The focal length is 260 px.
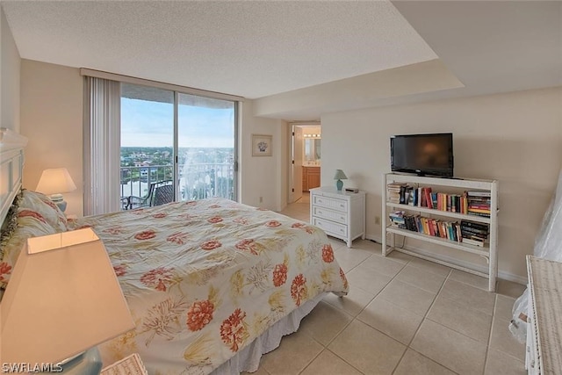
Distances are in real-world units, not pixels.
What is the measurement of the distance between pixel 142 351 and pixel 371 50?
9.15 feet

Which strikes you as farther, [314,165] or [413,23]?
[314,165]

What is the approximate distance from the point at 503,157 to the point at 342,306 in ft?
7.60

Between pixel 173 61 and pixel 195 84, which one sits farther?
pixel 195 84

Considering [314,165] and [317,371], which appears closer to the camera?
[317,371]

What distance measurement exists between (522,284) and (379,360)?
6.76 ft

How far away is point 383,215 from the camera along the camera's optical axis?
3.33m

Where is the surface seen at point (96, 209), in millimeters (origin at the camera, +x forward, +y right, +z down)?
(3322, -2391, 284)

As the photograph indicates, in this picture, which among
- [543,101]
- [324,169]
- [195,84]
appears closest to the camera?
[543,101]

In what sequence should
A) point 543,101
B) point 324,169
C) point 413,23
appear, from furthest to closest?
point 324,169, point 543,101, point 413,23

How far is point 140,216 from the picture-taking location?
253cm

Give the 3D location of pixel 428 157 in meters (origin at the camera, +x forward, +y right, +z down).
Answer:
(2.96, 1.70, -0.34)

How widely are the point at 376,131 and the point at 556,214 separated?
2094 millimetres

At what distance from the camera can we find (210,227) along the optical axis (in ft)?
7.20

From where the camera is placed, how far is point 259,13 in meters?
1.78

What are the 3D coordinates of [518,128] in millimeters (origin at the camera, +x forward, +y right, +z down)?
(2625, 2428, -601)

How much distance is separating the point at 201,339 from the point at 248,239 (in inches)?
27.5

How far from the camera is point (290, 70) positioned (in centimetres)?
302

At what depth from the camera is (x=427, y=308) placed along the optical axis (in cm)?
222

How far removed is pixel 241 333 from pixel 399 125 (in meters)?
3.17

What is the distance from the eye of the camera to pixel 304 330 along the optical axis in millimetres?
1956

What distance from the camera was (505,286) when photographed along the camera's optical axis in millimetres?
2584

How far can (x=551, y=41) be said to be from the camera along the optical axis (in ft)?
4.73
